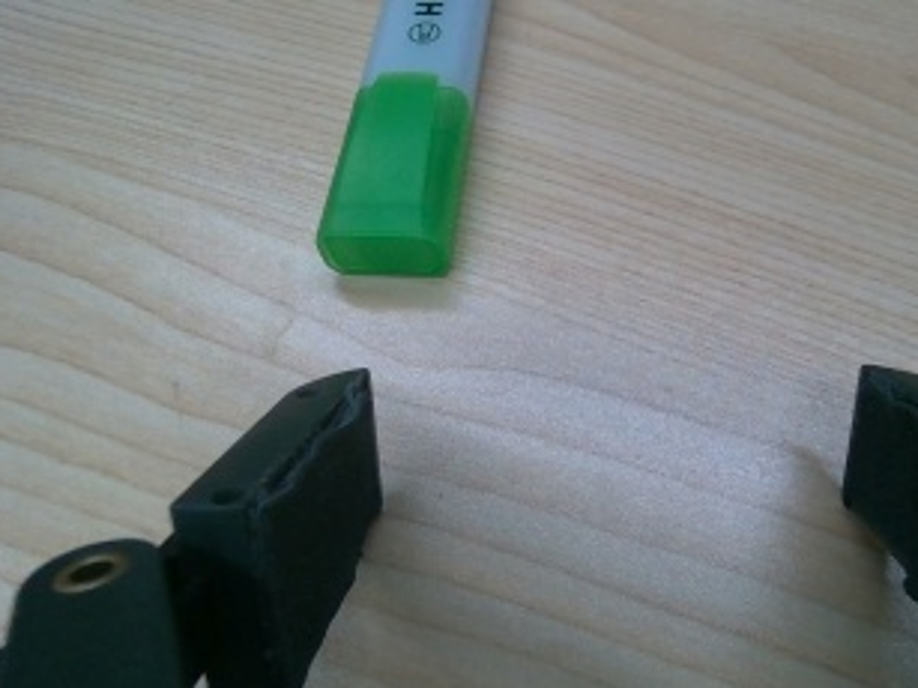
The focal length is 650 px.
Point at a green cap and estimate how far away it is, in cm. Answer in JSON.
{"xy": [411, 166], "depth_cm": 12.2}
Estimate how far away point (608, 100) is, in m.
0.153
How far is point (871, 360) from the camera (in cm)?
12.0
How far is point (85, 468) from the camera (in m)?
0.109
